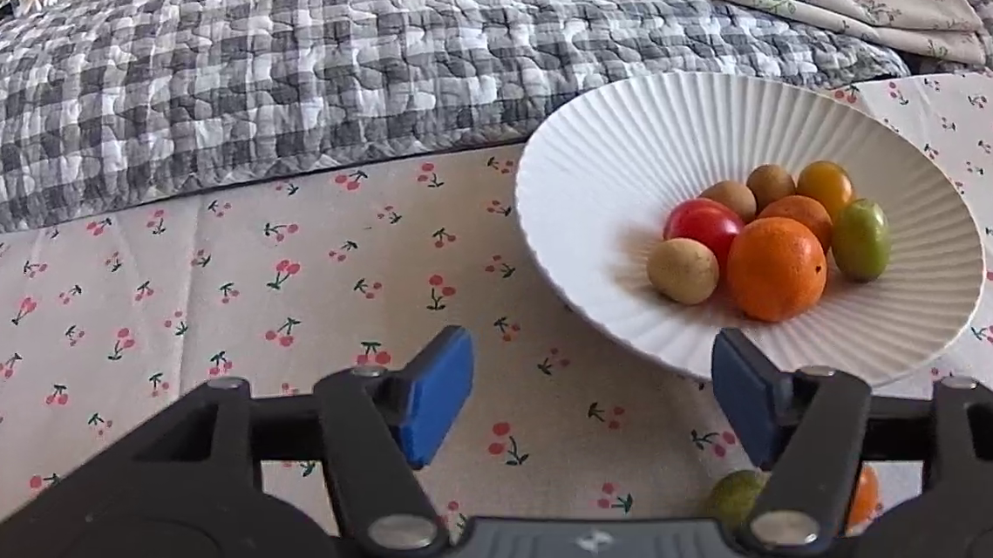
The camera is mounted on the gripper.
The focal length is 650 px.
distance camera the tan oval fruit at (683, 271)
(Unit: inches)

Around 9.7 in.

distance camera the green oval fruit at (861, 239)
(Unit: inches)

Around 10.2 in.

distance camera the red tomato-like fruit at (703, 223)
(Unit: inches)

Around 10.6 in.

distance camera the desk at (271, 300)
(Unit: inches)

Around 10.3 in.

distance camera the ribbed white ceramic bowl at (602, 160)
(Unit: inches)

Around 12.3 in.

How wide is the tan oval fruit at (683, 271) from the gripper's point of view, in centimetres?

Probably around 2.8 cm.

